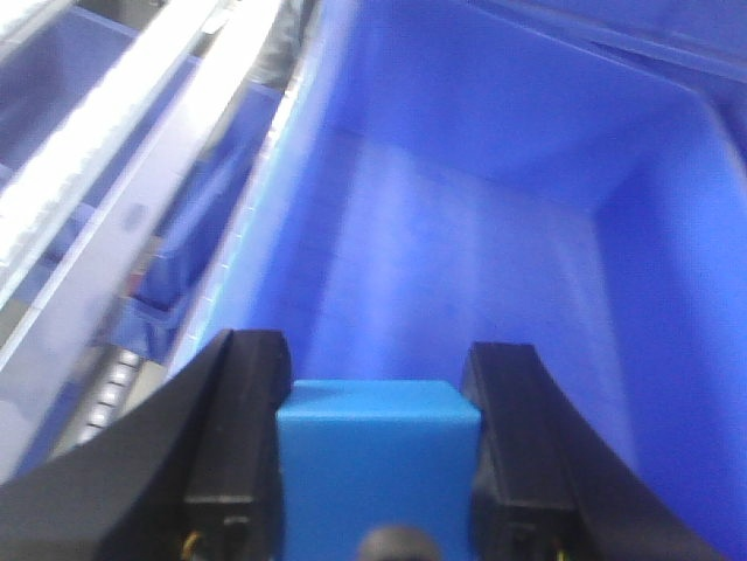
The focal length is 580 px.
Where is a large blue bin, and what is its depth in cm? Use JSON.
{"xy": [475, 178], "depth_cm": 61.6}
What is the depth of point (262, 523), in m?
0.08
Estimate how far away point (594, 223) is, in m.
0.61
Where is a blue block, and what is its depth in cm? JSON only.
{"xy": [377, 452], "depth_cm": 9.5}
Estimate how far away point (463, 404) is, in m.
0.10
